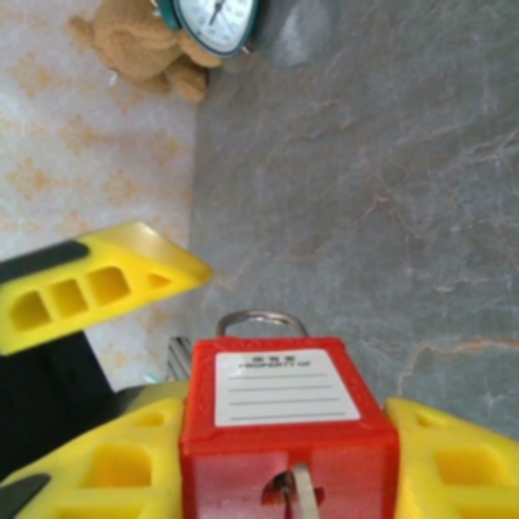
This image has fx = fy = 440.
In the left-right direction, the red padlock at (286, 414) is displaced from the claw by 2 mm left.
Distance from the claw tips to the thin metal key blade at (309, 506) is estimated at 26 mm.
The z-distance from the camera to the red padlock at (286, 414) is 79 mm.
